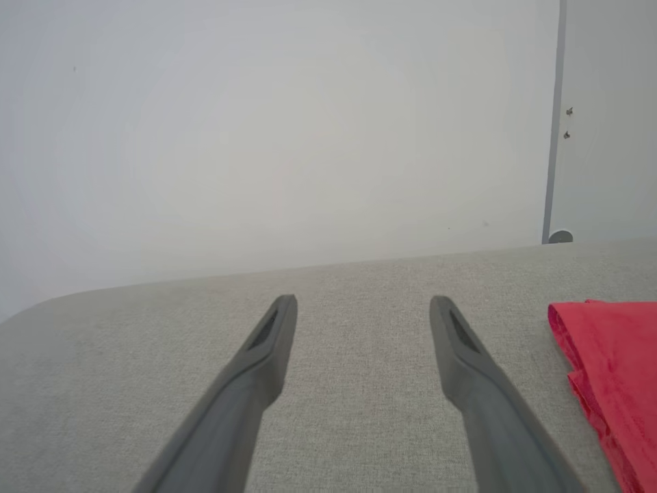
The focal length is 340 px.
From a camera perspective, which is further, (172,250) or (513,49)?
(172,250)

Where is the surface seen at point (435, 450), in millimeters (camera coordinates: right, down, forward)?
(68, 131, 210)

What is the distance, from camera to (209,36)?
1.846 feet

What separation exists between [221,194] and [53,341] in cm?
35.5

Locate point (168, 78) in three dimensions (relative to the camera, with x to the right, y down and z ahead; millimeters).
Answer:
(-278, -293, 610)

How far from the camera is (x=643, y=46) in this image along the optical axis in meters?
0.442

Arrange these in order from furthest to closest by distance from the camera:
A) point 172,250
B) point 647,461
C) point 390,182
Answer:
point 172,250
point 390,182
point 647,461

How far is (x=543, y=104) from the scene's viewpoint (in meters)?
0.497

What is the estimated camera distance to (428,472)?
0.200 metres

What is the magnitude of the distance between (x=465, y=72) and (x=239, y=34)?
1.192 ft

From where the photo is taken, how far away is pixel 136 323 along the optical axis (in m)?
0.442

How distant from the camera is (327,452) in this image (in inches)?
8.96

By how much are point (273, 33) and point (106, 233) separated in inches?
22.73

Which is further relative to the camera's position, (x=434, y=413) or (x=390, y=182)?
(x=390, y=182)

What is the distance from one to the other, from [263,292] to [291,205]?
273 mm

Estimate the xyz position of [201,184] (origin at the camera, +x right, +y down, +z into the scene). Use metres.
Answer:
(-0.248, -0.122, 0.693)

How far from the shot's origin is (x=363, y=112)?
1.851 feet

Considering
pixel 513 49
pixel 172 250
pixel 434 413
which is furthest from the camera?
pixel 172 250

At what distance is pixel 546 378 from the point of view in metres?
0.232

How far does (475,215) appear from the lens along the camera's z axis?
1.973 ft

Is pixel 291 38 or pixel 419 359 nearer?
pixel 419 359

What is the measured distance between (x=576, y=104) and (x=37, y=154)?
1.032 metres

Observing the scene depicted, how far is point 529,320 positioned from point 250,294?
31.5 cm
